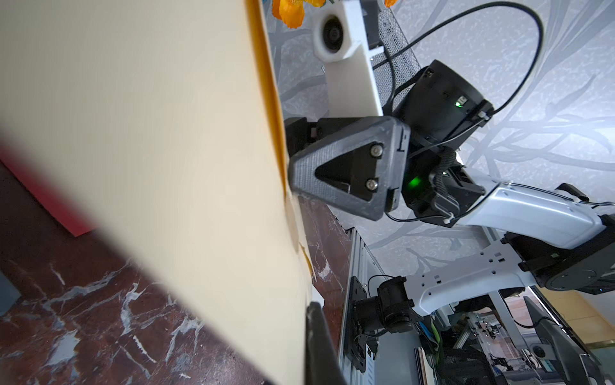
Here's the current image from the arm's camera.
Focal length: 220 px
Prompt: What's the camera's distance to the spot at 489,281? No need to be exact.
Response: 37 cm or so.

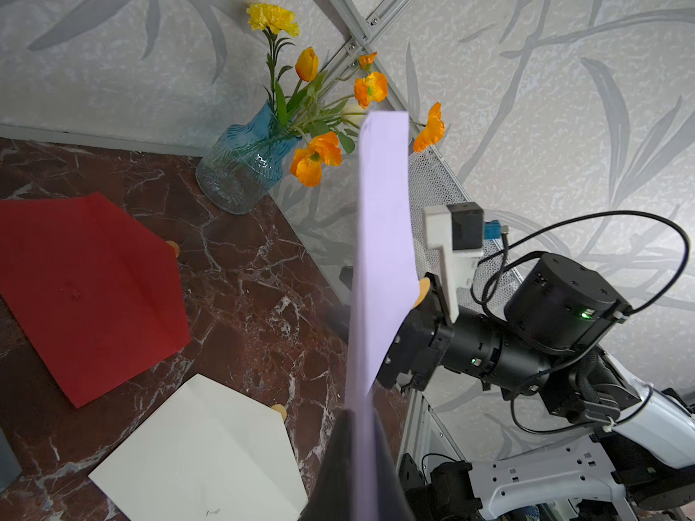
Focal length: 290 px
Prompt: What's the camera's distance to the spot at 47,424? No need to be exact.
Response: 26 cm or so.

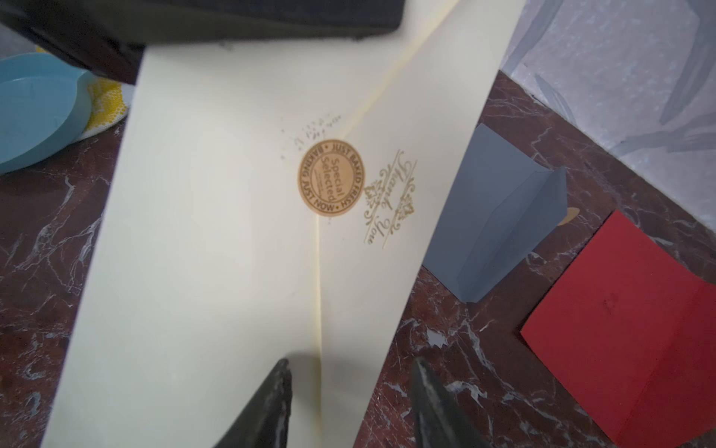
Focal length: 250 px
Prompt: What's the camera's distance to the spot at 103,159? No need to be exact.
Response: 29 cm or so.

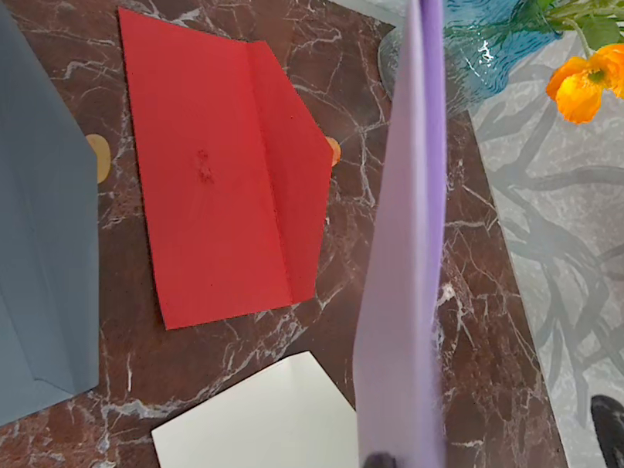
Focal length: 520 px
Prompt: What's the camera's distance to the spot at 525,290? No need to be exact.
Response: 79 cm or so.

